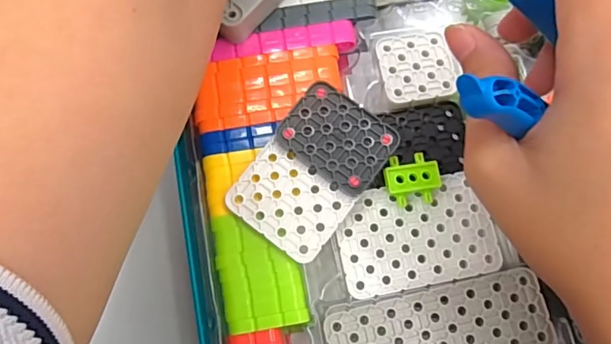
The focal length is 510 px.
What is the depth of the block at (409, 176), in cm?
24.5
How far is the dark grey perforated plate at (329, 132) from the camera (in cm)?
24.1
